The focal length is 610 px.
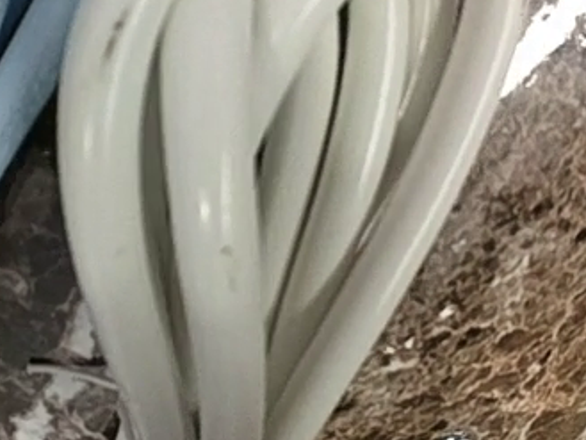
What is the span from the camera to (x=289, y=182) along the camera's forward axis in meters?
0.07

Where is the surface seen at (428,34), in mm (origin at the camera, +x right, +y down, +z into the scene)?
(16, -20, 66)

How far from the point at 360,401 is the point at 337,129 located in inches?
2.35

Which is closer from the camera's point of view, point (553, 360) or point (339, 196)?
point (339, 196)

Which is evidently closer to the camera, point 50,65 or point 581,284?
point 50,65

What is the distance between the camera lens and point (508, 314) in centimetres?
10.1

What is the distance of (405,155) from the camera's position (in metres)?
0.07

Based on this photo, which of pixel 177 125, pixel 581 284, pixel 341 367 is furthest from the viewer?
pixel 581 284

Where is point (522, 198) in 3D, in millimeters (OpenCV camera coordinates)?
(35, -3, 89)

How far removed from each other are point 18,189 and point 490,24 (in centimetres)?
6.7

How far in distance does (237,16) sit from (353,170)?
0.080 ft

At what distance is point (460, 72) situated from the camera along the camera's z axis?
64 mm

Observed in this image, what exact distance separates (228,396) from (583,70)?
6.5 cm

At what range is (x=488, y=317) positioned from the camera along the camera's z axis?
0.330ft

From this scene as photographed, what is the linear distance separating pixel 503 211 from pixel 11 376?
0.09 m

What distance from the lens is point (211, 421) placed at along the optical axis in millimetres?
66

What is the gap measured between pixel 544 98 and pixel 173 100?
5.6cm

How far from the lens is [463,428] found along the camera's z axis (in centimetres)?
11.5

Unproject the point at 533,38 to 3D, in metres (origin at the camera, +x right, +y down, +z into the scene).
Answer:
(0.034, -0.024, 0.077)

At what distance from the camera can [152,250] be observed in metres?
0.06

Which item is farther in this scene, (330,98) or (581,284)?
(581,284)

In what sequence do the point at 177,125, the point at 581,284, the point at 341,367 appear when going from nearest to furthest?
the point at 177,125 → the point at 341,367 → the point at 581,284

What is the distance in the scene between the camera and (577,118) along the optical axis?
0.275 ft
